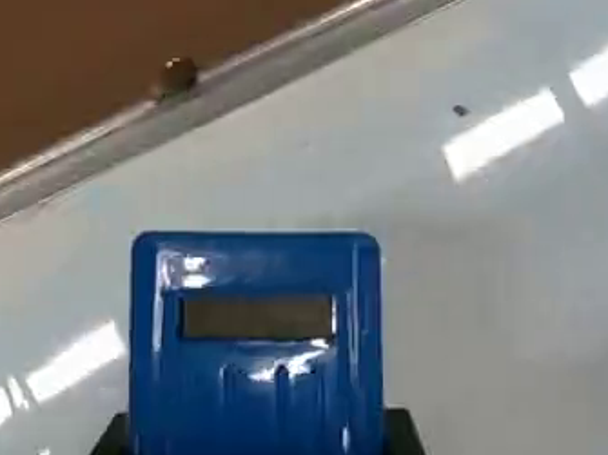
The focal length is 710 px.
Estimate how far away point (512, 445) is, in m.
0.214
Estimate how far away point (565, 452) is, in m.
0.212
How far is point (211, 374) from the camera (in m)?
0.130
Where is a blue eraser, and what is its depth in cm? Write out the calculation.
Position in the image: (253, 405)
Opposite edges: (126, 425), (389, 425)
Size in pixels = 389 - 126 = 263 px
Physical size ~ 4.9 cm
Depth = focal length * physical size / size in pixels = 710 * 4.9 / 263 = 13.2 cm
